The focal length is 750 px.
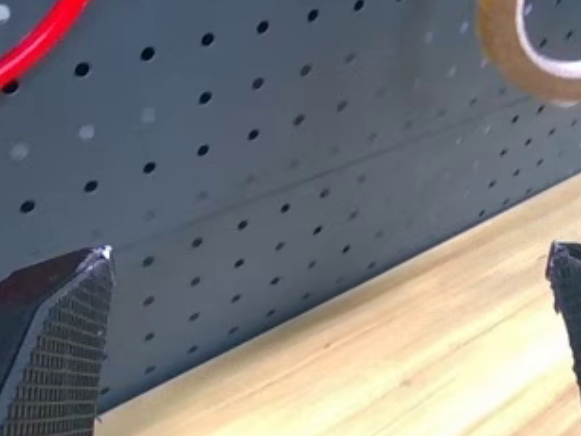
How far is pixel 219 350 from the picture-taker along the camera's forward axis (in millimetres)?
383

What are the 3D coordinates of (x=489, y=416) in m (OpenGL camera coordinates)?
(0.099, -0.099, -0.376)

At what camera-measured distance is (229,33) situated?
264 millimetres

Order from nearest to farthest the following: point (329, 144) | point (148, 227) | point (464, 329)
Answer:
point (148, 227) → point (329, 144) → point (464, 329)

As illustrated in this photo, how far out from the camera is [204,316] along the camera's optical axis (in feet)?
1.176

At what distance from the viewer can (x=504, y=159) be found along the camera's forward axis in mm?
460

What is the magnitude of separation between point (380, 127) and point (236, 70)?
10.3cm

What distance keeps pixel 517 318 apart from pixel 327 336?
113 mm

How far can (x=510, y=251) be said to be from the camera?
46.7 centimetres

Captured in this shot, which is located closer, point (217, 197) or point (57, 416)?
point (57, 416)

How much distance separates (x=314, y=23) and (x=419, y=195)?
0.528 ft

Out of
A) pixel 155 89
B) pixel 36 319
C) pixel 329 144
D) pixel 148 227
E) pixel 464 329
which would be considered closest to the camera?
pixel 36 319

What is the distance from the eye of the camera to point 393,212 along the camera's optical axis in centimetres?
41.5

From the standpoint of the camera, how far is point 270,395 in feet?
1.206

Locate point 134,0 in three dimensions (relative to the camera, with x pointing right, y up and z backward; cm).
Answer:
(-4.9, 6.8, -23.1)

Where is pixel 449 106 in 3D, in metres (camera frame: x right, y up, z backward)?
(0.082, 0.058, -0.386)

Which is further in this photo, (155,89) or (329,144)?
(329,144)

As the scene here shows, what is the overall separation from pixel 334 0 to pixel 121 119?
95 millimetres

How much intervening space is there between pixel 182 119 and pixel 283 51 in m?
0.048

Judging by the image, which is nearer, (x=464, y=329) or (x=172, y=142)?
(x=172, y=142)

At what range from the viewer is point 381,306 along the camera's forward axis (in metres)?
0.419

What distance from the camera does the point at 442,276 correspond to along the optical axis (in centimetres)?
44.4

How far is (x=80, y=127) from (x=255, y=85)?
7.6 centimetres
